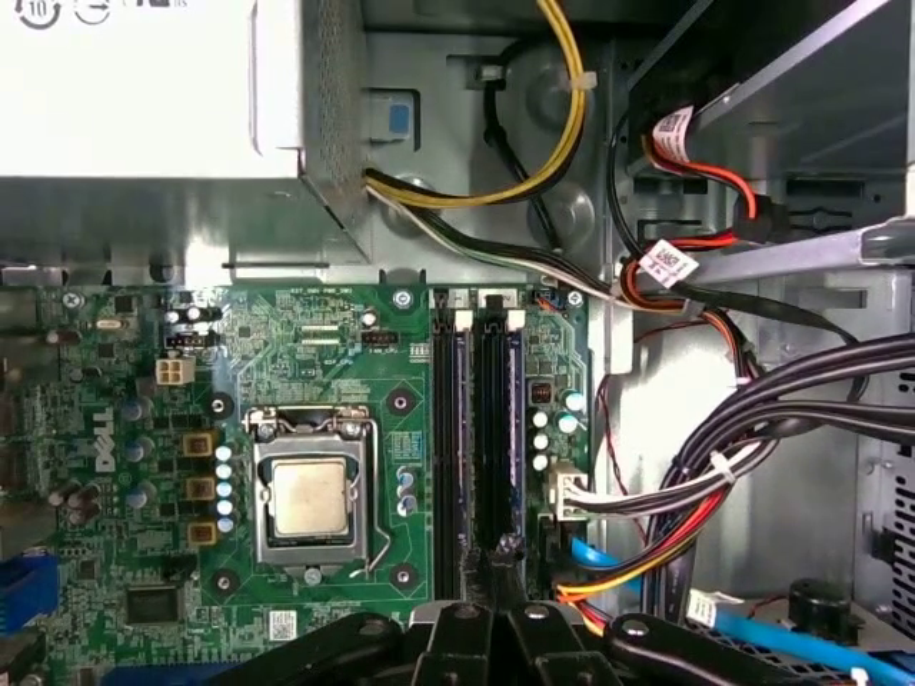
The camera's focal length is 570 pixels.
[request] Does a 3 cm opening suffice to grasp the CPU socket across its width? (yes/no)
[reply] No
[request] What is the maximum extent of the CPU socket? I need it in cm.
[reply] ~6.7 cm
